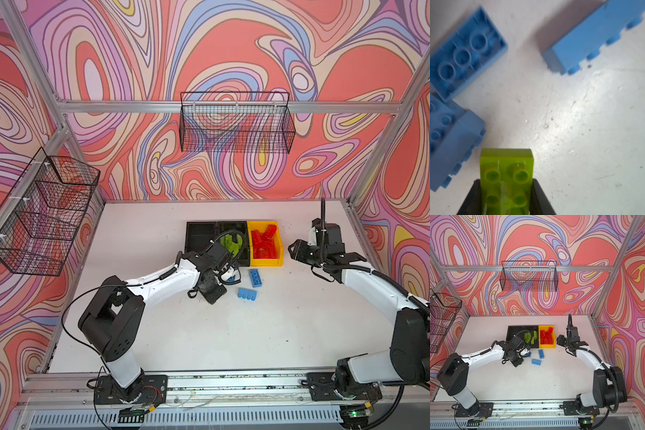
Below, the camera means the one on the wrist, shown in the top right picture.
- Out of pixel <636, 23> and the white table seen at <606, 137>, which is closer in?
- Pixel <636, 23>
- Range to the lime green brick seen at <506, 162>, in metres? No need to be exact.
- 0.08 m
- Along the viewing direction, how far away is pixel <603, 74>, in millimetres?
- 144 mm
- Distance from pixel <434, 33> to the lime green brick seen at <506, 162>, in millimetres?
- 117 mm
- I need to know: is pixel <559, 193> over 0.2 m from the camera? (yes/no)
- No
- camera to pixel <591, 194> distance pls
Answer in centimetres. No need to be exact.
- 17 cm
